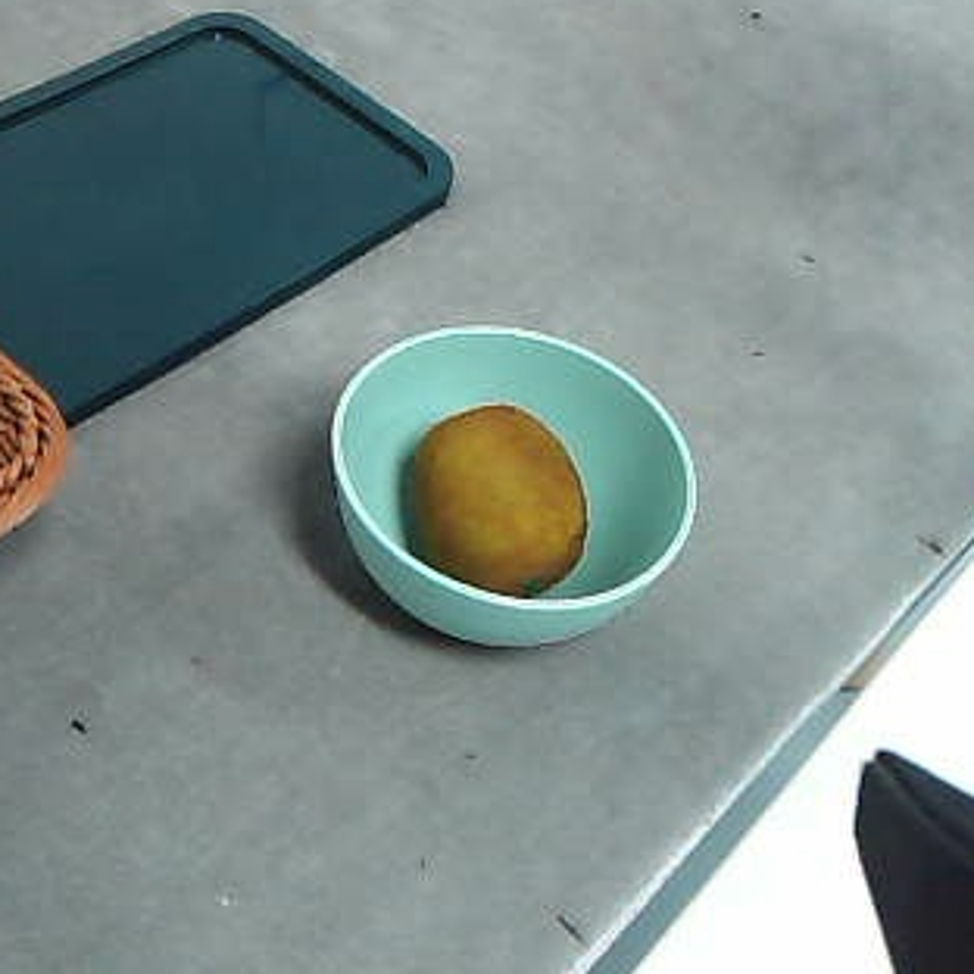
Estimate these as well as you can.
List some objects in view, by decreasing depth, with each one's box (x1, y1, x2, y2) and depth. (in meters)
1. mint green bowl: [331, 325, 696, 646]; 0.493 m
2. orange-brown fruit: [409, 403, 587, 596]; 0.463 m

